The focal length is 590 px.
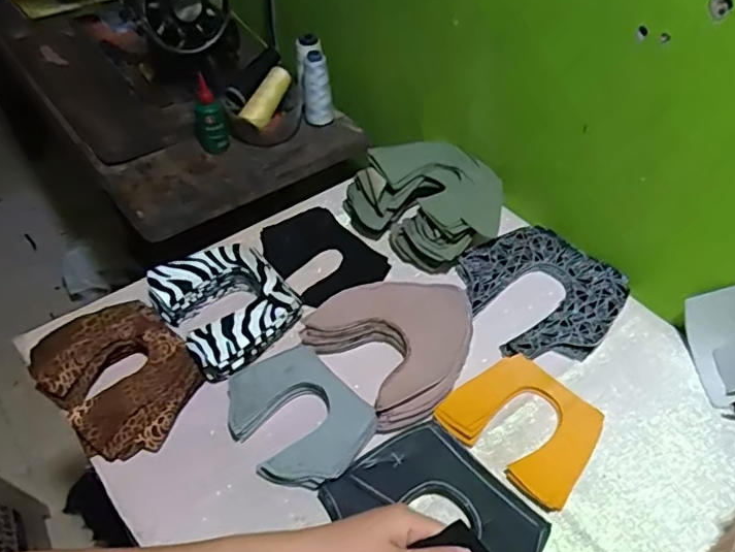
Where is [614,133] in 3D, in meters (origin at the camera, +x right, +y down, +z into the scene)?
(0.282, -0.160, 0.666)

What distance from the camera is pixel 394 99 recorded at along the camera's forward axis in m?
0.977

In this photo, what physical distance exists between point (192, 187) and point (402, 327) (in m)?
0.424

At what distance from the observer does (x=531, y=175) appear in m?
0.732

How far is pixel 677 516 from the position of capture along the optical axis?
1.748ft

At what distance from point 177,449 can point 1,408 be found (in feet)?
3.861

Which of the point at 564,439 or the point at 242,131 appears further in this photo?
the point at 242,131

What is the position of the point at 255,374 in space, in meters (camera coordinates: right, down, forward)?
(-0.120, 0.107, 0.639)

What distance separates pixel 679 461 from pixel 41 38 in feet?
4.197

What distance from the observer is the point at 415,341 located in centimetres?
65.0

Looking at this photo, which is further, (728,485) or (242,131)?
(242,131)

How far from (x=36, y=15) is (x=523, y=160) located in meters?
1.038

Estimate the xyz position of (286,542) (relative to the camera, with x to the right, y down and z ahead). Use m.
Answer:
(-0.049, 0.163, 0.354)

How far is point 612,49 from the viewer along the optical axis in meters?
0.614

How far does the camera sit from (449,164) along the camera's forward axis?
0.798m

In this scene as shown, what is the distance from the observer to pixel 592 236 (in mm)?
750

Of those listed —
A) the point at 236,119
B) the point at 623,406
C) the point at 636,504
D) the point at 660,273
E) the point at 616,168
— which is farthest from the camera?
the point at 236,119

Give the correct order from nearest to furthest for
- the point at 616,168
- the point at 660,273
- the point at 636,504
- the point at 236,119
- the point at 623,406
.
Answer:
the point at 636,504, the point at 623,406, the point at 616,168, the point at 660,273, the point at 236,119

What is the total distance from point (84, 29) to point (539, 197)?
0.930 meters

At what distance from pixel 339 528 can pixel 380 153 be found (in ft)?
1.748

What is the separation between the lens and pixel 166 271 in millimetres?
703

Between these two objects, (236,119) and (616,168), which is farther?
(236,119)

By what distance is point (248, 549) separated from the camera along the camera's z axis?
0.352 meters
